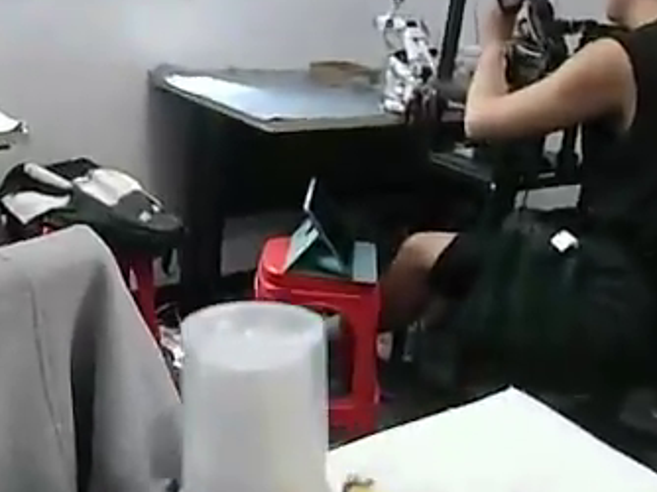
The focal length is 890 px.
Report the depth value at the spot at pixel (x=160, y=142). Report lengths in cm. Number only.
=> 233.1
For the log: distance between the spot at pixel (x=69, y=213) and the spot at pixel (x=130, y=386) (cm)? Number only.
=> 147.2
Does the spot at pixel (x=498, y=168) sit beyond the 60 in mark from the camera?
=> Yes
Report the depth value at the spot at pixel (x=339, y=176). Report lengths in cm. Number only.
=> 231.2
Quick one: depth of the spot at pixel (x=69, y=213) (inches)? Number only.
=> 78.6
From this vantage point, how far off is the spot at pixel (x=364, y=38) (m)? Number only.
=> 2.638
